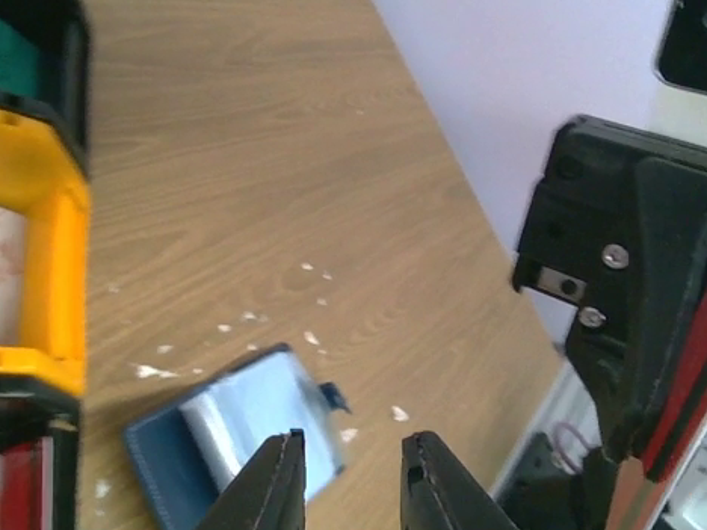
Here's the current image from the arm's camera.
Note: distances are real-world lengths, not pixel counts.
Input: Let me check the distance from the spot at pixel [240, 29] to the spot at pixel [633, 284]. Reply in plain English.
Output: About 19.4 inches apart.
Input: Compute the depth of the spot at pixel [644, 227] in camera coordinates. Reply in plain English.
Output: Its depth is about 5.6 inches.
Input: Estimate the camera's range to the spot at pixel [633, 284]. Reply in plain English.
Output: Roughly 5.4 inches from the viewpoint.
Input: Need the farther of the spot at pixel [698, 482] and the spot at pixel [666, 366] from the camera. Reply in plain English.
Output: The spot at pixel [698, 482] is the farther one.
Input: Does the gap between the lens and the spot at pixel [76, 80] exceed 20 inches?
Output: No.
